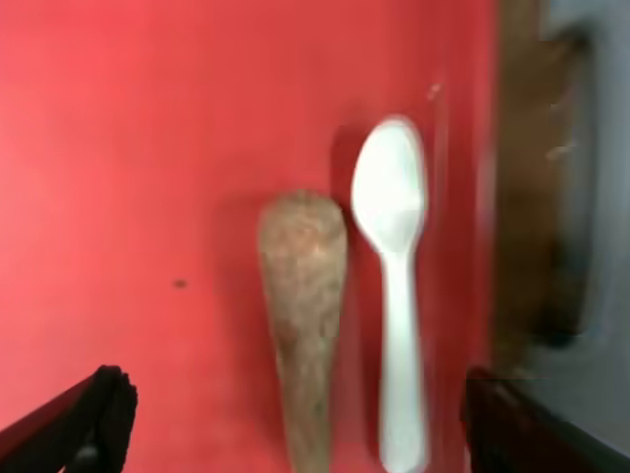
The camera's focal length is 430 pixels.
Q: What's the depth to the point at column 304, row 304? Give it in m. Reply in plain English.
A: The point at column 304, row 304 has a depth from the camera of 0.161 m.
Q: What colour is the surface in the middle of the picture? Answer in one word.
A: Red
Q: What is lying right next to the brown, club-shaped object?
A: A white spoon is lying next to it, on its right.
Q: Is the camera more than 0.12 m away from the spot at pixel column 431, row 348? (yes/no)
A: yes
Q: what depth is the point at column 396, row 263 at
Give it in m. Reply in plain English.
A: The point at column 396, row 263 appears at a camera distance of 0.187 m.
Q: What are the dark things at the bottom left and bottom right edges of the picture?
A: They are the black fingers of the gripper.
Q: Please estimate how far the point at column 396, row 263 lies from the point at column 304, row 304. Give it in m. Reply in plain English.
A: The estimated distance from the point at column 304, row 304 to the point at column 396, row 263 is 0.049 m.
